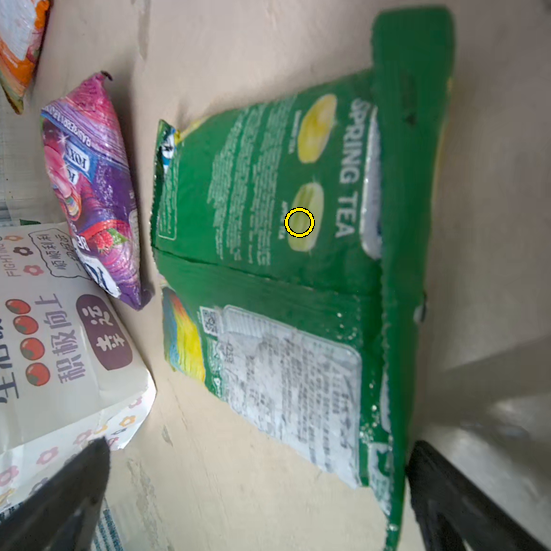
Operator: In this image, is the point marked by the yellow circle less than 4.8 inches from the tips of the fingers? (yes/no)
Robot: Yes.
